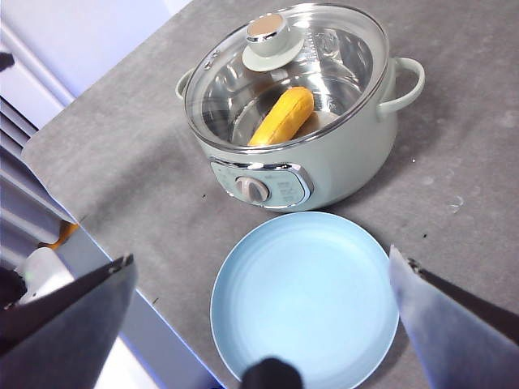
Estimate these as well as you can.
Should you shift left or right to be lined up with the plate @ [306, 298]?

Right

teleop check: sideways distance from claw to the corn @ [282, 117]? Round it.

2 cm right

What forward distance along the tool axis separates the fingertips from the plate @ [306, 298]? Round it.

21 cm

From the fingertips, how far forward (along the gripper axis) is the corn @ [282, 117]? Round it.

34 cm

